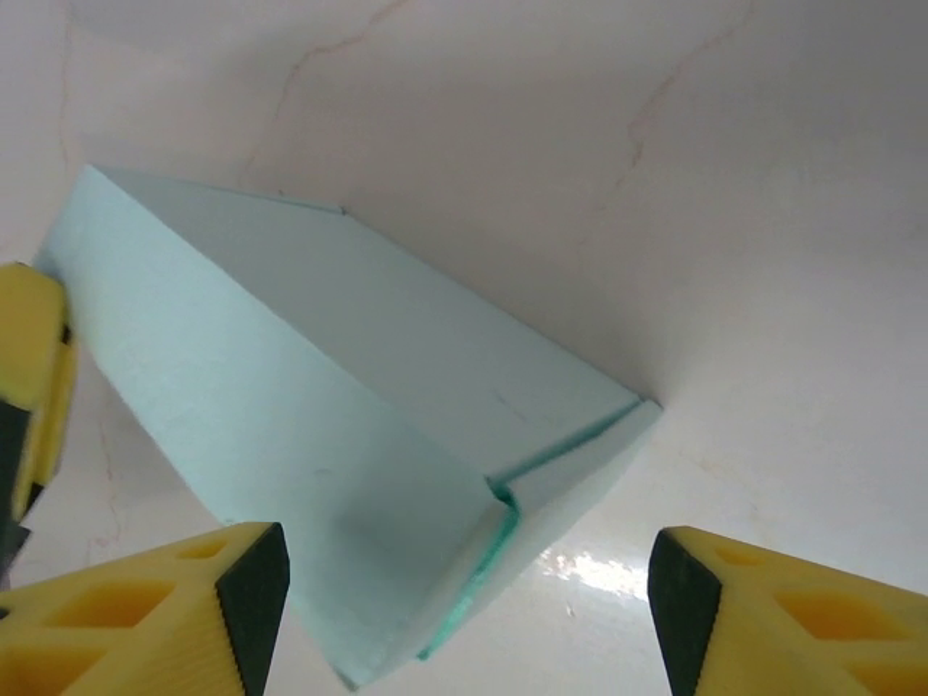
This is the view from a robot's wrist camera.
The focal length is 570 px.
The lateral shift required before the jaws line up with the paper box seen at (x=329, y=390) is 0.027 m to the left.
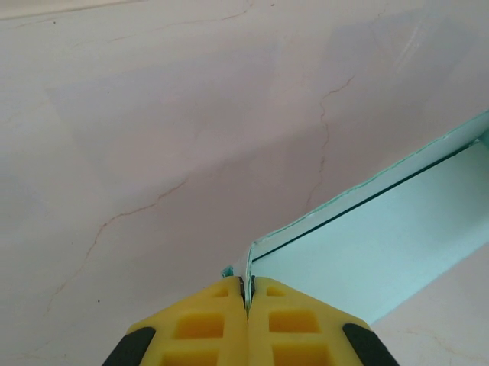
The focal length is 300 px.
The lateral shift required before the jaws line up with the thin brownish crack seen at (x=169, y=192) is 0.063 m to the left.
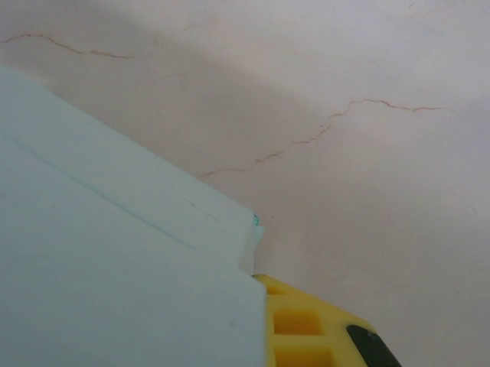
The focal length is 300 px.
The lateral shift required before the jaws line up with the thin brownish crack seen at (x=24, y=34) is 0.154 m to the left.
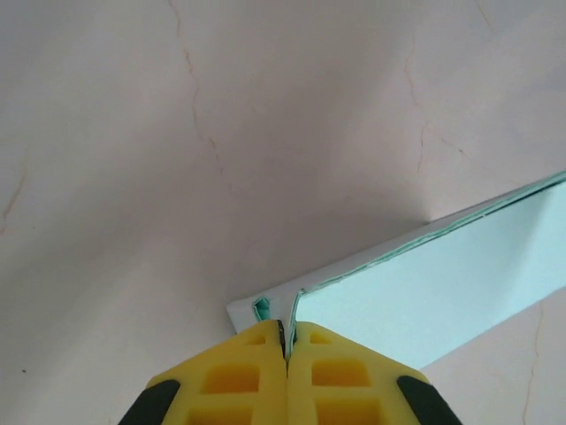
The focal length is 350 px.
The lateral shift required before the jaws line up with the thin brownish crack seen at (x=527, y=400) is 0.170 m to the right.
